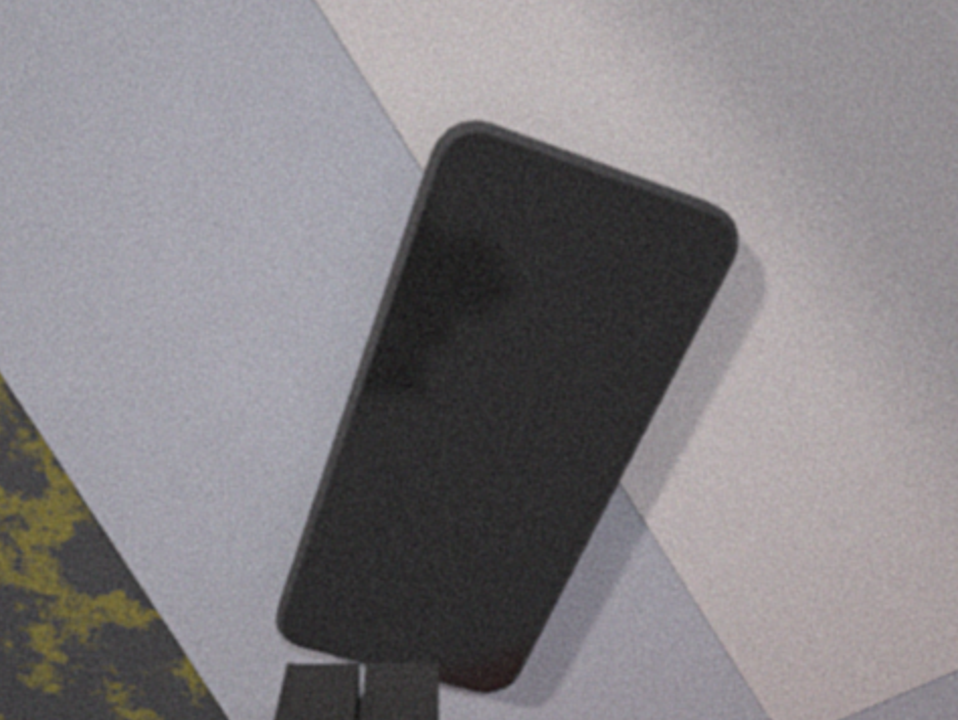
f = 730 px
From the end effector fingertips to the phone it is 7 centimeters.
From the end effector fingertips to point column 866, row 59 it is 16 centimeters.
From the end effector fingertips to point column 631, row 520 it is 10 centimeters.
